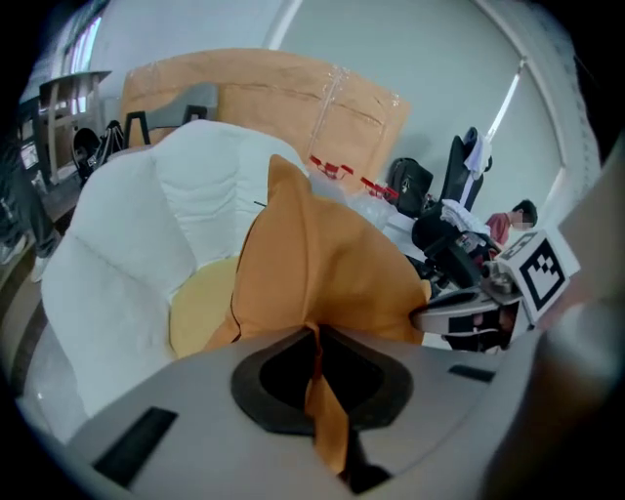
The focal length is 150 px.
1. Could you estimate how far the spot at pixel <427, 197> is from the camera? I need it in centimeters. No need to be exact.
It's about 93 cm away.
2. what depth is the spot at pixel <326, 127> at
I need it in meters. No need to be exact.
It's roughly 0.63 m from the lens.
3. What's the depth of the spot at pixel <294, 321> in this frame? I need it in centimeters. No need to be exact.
Approximately 10 cm.
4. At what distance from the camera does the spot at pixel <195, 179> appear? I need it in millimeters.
It's roughly 291 mm from the lens.
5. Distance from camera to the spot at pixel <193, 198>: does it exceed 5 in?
Yes
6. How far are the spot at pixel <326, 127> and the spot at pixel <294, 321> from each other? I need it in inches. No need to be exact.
34 in
